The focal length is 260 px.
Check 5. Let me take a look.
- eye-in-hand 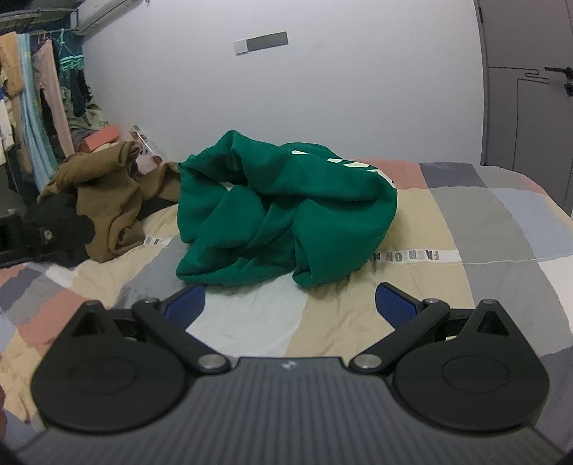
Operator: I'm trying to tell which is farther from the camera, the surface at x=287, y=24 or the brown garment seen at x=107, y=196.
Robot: The surface at x=287, y=24
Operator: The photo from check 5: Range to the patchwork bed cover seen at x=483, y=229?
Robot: ~15.5 inches
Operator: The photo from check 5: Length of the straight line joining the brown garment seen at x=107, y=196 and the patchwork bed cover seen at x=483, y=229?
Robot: ~34.1 inches
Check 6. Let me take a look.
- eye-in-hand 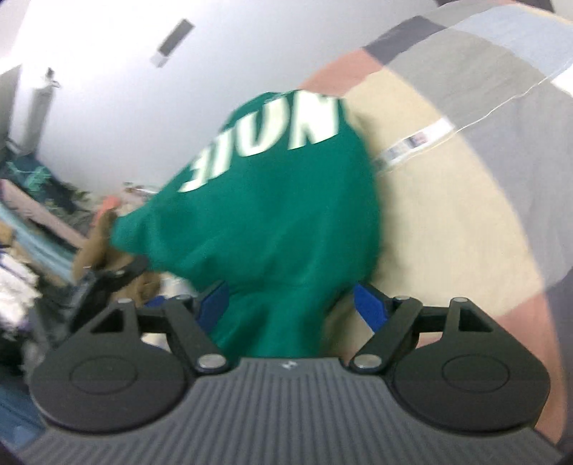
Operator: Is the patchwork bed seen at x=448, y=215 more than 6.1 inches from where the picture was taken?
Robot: Yes
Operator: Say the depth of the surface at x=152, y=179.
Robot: ~75.9 inches
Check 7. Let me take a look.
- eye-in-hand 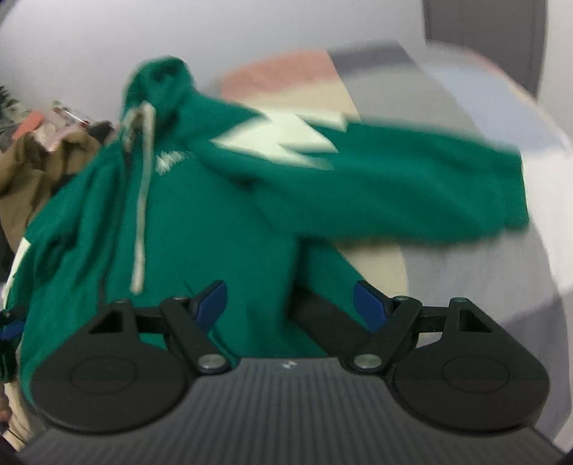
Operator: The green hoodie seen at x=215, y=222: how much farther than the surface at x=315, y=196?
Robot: ~2.3 inches
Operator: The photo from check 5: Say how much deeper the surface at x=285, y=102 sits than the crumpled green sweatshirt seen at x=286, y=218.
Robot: ~46.8 inches
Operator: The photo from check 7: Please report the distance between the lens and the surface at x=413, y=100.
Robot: ~13.4 inches
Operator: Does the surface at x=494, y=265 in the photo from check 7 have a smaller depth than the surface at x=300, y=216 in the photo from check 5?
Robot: Yes
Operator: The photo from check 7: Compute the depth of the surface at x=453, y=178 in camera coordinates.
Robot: ~8.9 inches
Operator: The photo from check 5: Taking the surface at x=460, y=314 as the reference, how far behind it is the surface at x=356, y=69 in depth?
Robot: ~51.2 inches
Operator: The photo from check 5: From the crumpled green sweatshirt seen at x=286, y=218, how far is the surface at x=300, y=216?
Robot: ~1.3 inches
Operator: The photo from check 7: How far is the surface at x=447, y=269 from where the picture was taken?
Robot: ~7.6 inches
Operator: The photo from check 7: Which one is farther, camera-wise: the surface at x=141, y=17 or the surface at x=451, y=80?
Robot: The surface at x=141, y=17
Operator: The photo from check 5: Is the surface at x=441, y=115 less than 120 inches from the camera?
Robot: Yes
